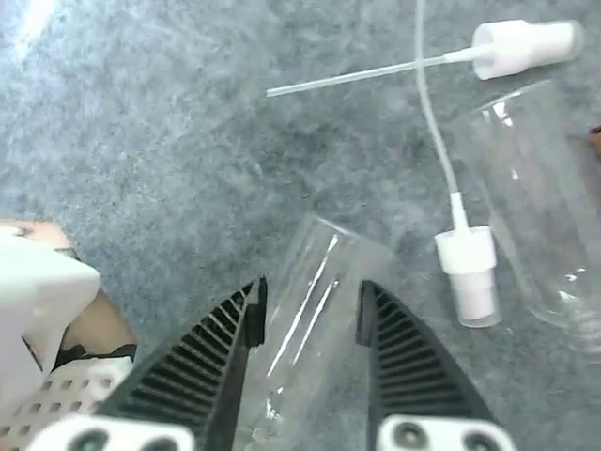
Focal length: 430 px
Input: What's the distance to the point at (236, 335) from the camera position?
[A] 5.3 centimetres
[B] 11.0 centimetres
Output: [B]
Input: Estimate the camera's range to the point at (469, 47).
[A] 11.3 centimetres
[B] 21.0 centimetres
Output: [B]
Input: Which has the lower depth value, the point at (466, 281) or the point at (223, 346)?
[A] the point at (466, 281)
[B] the point at (223, 346)
Output: [B]
